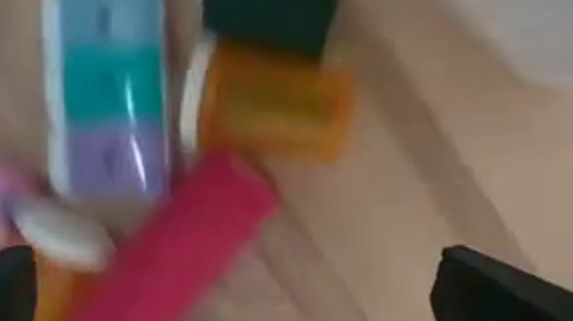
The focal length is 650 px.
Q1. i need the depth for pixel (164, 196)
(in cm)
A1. about 29.1 cm

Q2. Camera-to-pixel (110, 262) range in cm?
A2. about 28.1 cm

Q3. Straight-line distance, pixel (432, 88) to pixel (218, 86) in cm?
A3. about 9.3 cm

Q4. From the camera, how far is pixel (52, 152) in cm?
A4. about 28.7 cm

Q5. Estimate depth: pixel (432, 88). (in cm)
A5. about 29.7 cm

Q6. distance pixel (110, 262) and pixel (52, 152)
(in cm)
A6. about 5.7 cm

